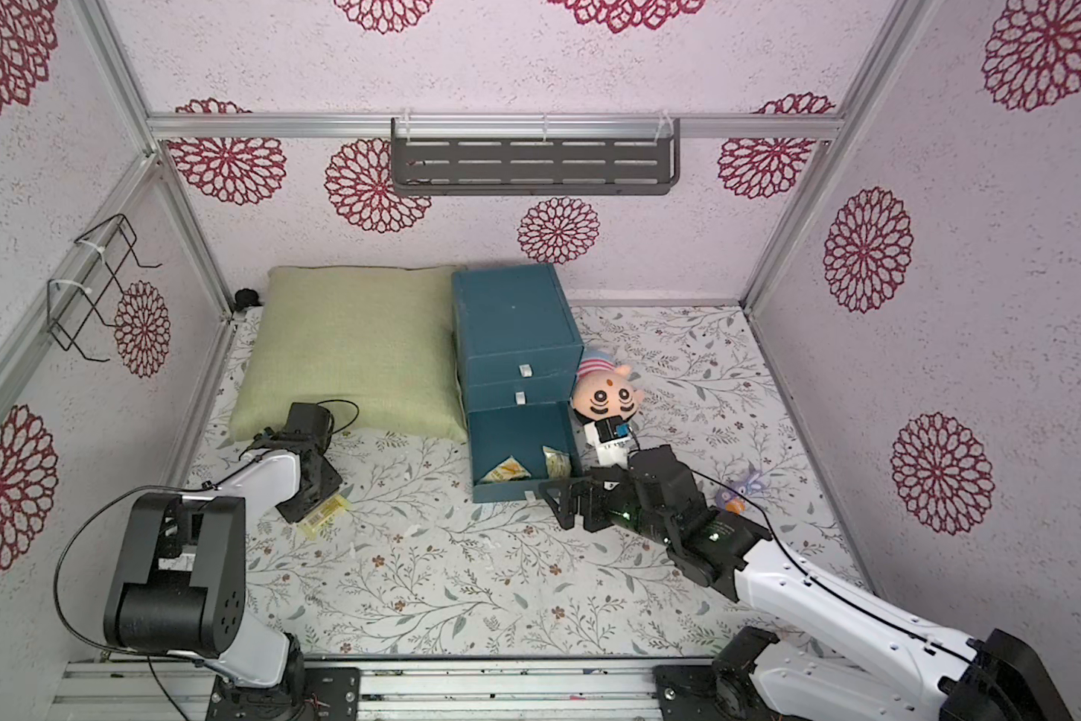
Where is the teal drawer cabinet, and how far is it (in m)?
(518, 334), 0.894 m
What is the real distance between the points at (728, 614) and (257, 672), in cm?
66.0
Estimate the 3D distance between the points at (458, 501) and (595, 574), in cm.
24.7
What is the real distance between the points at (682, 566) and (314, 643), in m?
0.531
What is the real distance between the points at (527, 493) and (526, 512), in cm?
4.1
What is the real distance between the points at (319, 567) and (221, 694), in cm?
20.2
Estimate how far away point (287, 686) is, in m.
0.663
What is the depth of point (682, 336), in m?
1.190
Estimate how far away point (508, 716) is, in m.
0.744
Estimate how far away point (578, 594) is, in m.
0.849
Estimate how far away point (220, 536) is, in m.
0.470
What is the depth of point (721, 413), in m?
1.059
